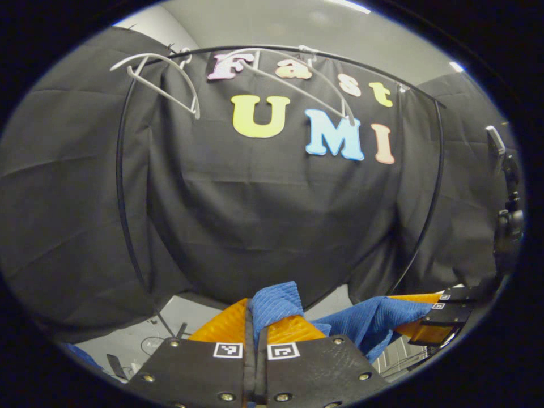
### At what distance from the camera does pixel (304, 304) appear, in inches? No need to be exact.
Pixel (304, 304) has a depth from the camera of 41 in.

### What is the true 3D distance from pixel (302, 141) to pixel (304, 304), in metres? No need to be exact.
The distance of pixel (302, 141) from pixel (304, 304) is about 1.14 m.

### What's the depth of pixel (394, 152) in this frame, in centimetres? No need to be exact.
The z-distance from the camera to pixel (394, 152) is 95 cm.

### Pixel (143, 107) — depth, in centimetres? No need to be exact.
From the viewpoint of this photo, pixel (143, 107) is 71 cm away.

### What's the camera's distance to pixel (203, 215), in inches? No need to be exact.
Pixel (203, 215) appears at a camera distance of 35 in.

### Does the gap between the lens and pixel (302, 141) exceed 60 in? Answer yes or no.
no

